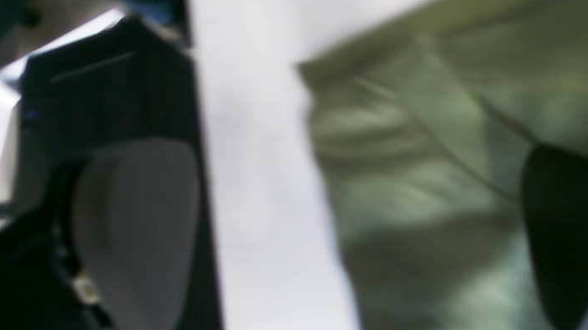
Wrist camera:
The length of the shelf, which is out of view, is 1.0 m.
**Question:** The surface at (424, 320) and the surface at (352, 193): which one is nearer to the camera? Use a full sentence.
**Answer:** Between the surface at (352, 193) and the surface at (424, 320), the nearer to the camera turns out to be the surface at (424, 320).

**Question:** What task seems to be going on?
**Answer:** The gripper seems to be handling or approaching a piece of fabric.

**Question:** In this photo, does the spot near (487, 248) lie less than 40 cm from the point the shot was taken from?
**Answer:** Yes.

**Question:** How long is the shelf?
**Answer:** The shelf is 1.0 m long.

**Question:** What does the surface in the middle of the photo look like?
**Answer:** It is a plain, pale white surface with a straight edge.

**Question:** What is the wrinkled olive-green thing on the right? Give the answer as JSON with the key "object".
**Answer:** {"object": "piece of cloth"}

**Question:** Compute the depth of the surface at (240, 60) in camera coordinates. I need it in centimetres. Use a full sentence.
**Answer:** From the lens, the surface at (240, 60) is about 25.9 cm away.

